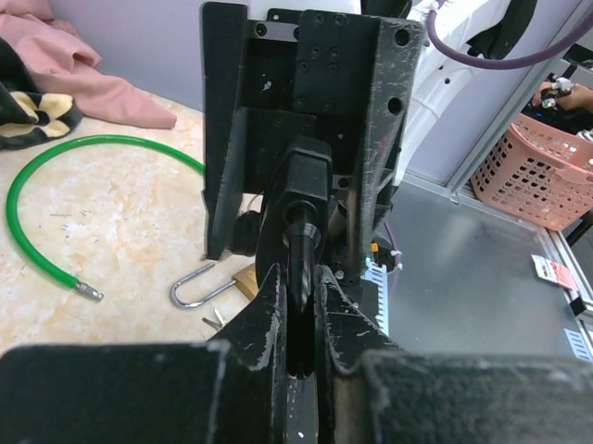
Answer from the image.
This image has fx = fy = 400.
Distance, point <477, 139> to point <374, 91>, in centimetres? 73.9
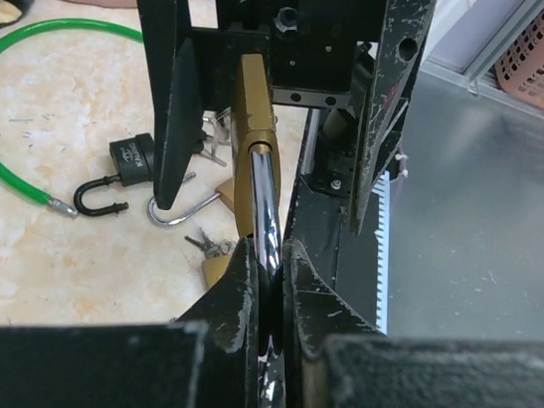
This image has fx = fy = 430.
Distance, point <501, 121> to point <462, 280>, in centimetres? 37.8
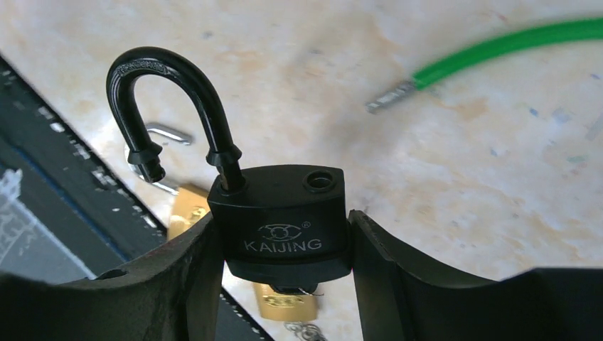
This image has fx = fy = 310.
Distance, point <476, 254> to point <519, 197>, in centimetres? 5.5
